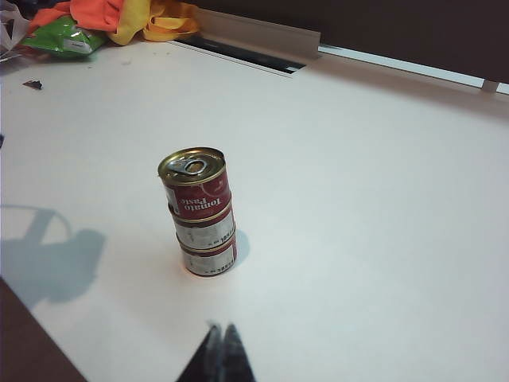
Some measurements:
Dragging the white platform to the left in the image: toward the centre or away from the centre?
toward the centre
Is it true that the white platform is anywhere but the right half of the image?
no
